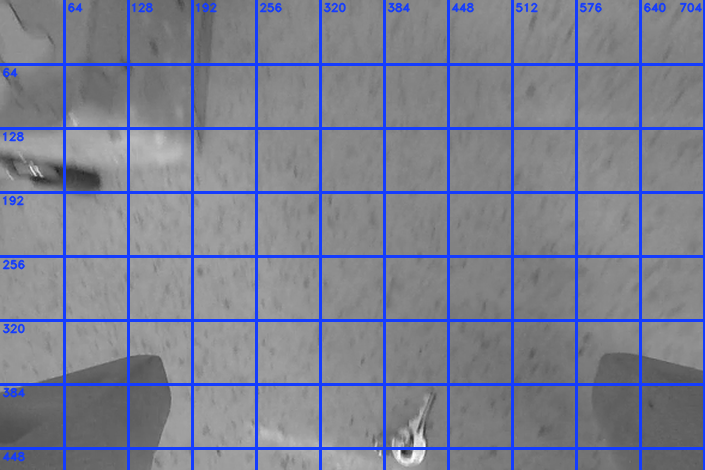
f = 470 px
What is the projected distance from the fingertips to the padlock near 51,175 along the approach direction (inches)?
6.6 inches

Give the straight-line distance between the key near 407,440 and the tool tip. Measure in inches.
4.7 inches

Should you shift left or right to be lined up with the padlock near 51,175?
left

